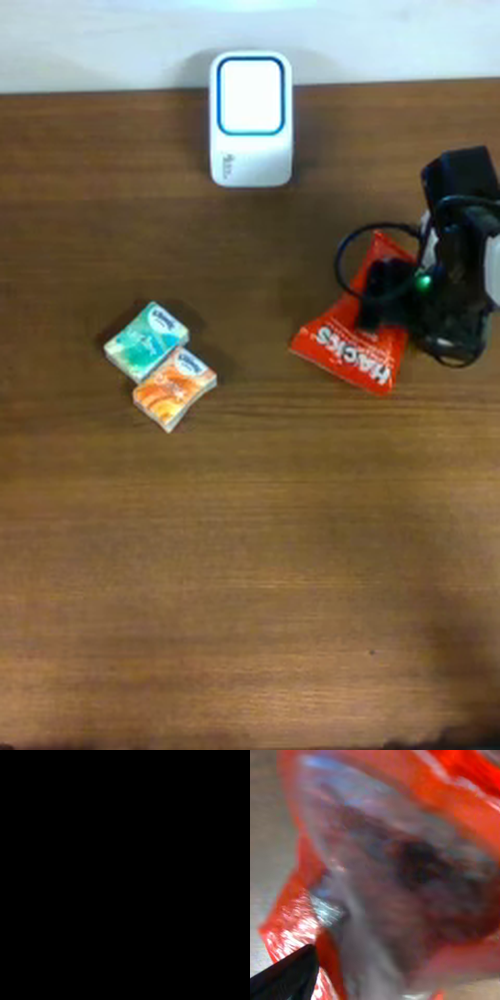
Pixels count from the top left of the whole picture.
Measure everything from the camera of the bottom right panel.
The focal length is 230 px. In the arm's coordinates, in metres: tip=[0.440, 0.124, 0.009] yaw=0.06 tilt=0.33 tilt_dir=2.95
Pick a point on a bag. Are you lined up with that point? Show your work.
Bag: pixel (465, 854)
Spot straight below the gripper: (419, 931)
Offset right in the picture ≈ 0.018 m
Offset up in the picture ≈ 0.041 m
Picture right, in the arm's axes = (cos(yaw), sin(yaw)) = (cos(0.06), sin(0.06)) = (0.998, 0.060)
Picture up, in the arm's axes = (-sin(yaw), cos(yaw)) = (-0.060, 0.998)
Move = offset right × picture right + offset up × picture up = 0.018 × (0.998, 0.060) + 0.041 × (-0.060, 0.998) = (0.016, 0.042) m
New position = tip + move = (0.440, 0.124) + (0.016, 0.042) = (0.456, 0.166) m
Distance to move = √(0.016² + 0.042²) = 0.045 m
Lined up (within 0.02 m)? 0.045 ≥ 0.02, so no
